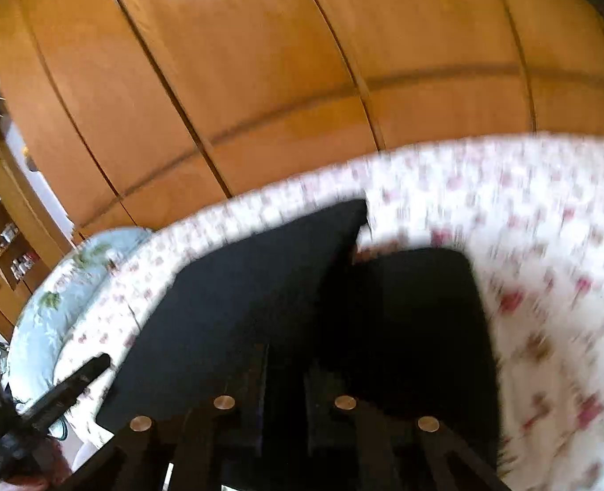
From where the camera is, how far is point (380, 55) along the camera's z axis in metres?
0.417

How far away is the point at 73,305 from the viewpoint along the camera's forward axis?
1.654ft

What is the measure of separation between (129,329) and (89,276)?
38.1 cm

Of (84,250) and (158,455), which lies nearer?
(158,455)

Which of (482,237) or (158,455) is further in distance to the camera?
(482,237)

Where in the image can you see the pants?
[240, 305]

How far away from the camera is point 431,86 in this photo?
0.430 meters

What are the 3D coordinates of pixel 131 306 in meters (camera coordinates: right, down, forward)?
(-0.316, 0.107, 0.422)

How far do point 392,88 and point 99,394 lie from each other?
725mm

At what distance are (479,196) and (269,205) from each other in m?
0.366

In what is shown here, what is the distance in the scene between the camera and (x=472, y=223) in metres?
0.262

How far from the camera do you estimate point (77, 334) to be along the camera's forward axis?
42.6 cm

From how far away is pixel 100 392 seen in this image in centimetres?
26.2

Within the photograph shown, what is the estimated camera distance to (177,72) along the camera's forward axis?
19.20 inches

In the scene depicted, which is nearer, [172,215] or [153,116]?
[153,116]

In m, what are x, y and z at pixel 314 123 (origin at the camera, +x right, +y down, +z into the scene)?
(0.030, -0.258, 0.534)

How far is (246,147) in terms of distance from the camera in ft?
1.949

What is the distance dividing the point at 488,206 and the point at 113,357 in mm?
558
